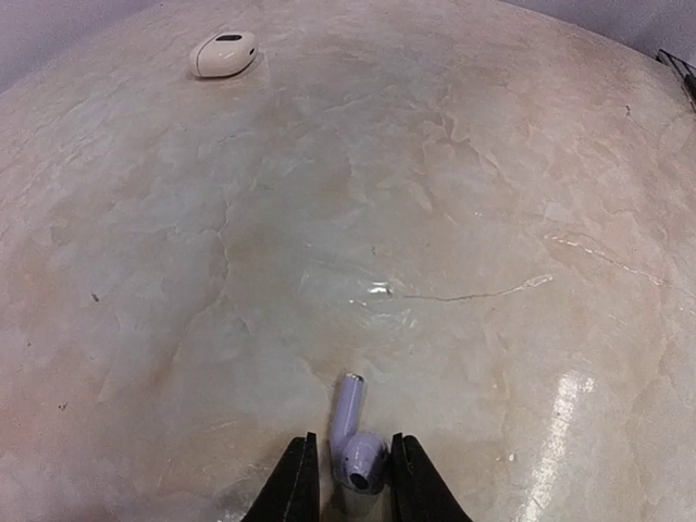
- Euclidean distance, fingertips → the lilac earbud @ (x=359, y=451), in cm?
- ~0.2 cm
